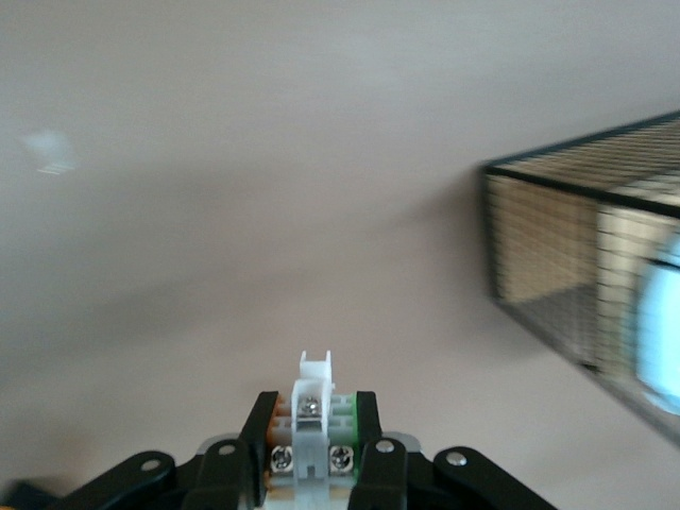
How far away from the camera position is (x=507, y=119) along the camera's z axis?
0.39 metres

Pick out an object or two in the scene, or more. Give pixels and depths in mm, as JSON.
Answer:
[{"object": "basket", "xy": [553, 239], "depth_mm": 354}, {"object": "plate", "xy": [661, 328], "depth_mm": 278}, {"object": "button", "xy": [312, 410], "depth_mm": 133}]

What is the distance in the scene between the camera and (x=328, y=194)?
0.39m

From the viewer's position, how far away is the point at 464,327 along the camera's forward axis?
46.5 centimetres

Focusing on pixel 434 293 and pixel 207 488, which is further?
pixel 434 293

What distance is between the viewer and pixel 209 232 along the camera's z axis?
14.93 inches

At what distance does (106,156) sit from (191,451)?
1.053ft

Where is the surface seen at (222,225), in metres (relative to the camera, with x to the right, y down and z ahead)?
(-0.111, -0.031, 0.380)

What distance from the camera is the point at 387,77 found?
1.190ft

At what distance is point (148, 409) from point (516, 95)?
19.12 inches

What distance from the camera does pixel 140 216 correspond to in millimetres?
364

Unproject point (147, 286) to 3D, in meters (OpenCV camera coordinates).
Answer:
(-0.184, 0.025, 0.385)

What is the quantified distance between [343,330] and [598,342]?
0.765 ft

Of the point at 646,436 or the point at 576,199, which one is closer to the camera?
the point at 576,199

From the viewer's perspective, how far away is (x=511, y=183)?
1.252ft

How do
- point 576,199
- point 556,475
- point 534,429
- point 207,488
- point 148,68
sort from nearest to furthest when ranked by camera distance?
point 207,488 < point 576,199 < point 148,68 < point 534,429 < point 556,475

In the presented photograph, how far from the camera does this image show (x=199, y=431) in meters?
0.45

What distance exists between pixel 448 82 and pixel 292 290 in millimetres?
246
